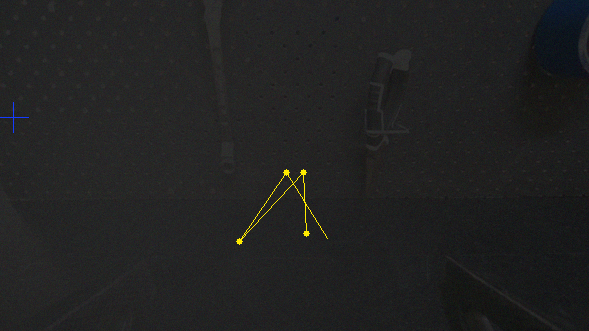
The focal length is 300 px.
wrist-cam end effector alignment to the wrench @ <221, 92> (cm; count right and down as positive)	-9, +0
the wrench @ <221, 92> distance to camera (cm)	31
